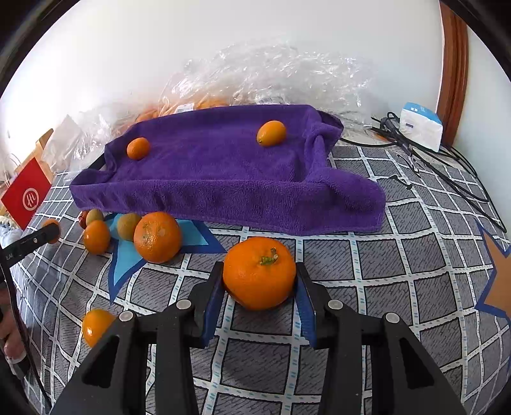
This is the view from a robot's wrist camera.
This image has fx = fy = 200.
For the large orange at column 259, row 267, is its width over 0.8 inches?
Answer: Yes
The large orange at column 259, row 267 and the purple towel at column 206, row 167: distance?
Answer: Approx. 6.2 inches
